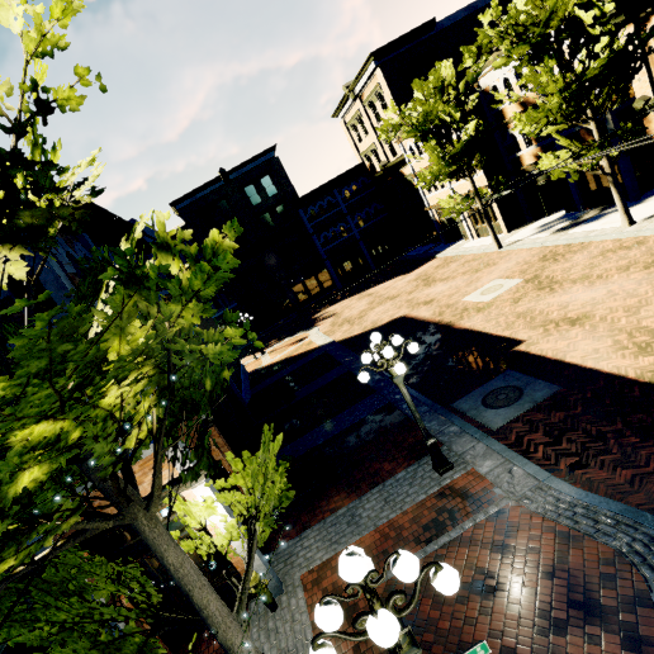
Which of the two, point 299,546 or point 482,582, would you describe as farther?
point 299,546

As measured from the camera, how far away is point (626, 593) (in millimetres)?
5547

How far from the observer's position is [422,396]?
1307 cm

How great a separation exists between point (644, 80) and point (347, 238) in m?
26.5

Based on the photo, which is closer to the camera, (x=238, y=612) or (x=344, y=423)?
(x=238, y=612)

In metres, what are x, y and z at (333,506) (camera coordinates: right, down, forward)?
(0.16, 4.61, 10.08)

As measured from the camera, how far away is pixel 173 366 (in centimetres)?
322

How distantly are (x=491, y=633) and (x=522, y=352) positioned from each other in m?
8.80

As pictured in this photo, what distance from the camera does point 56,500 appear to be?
9.61 feet

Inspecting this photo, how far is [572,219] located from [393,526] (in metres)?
21.0

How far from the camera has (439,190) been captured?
1247 inches

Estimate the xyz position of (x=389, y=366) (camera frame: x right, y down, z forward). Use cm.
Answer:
(132, 89, 874)

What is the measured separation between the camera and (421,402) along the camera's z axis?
41.9 feet

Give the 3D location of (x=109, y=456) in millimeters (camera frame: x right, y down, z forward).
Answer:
(-1862, 1118, 3293)

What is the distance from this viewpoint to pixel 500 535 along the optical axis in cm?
713

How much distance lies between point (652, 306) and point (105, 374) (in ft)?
45.8

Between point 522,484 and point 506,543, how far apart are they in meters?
1.38

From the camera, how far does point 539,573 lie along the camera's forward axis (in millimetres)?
6241

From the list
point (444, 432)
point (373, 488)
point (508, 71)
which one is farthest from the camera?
point (508, 71)

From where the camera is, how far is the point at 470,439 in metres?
9.96

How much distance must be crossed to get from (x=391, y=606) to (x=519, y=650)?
3.49 m

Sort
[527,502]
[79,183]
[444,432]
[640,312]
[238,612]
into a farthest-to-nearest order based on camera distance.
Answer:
[640,312]
[444,432]
[527,502]
[79,183]
[238,612]

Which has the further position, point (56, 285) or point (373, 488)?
point (373, 488)
